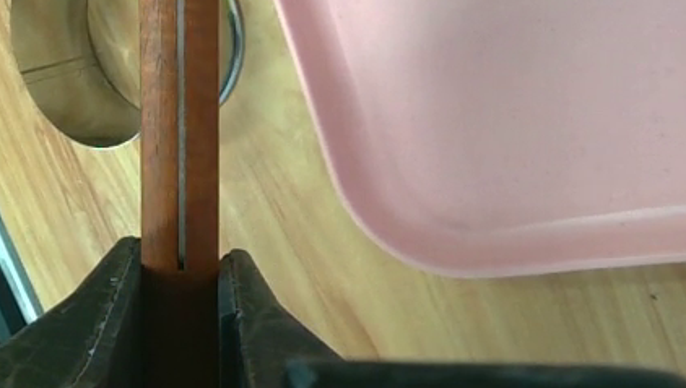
Measured from the camera, the scraper handle at x=181, y=116 is 0.11 meters away.
For the spot at pixel x=618, y=184 versus the spot at pixel x=239, y=112, closer to the camera is the spot at pixel x=618, y=184.
The z-distance from the camera to the spot at pixel x=470, y=132 is 0.20 meters.
Checking the spot at pixel x=129, y=125 against the spot at pixel x=46, y=192, the one with less depth is the spot at pixel x=129, y=125.
When the spot at pixel x=386, y=229 and the spot at pixel x=649, y=8 are compared by distance to the camera, the closer is the spot at pixel x=649, y=8.
distance from the scraper handle at x=181, y=116 to the spot at pixel x=129, y=125 is roughly 0.13 meters
Going straight from the spot at pixel x=649, y=8 to the spot at pixel x=618, y=184 covers 0.04 meters.
